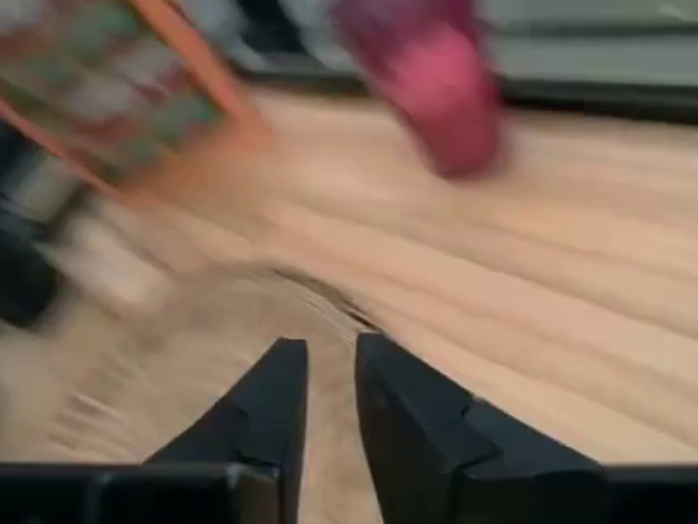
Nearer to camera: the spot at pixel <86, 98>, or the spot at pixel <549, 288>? The spot at pixel <549, 288>.
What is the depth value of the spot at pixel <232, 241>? 49.4cm.
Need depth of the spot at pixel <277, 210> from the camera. 48.9cm.
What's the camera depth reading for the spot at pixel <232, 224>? 50.8cm.
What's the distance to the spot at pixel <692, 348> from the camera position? 28.8cm.
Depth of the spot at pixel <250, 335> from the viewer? 41.4cm.
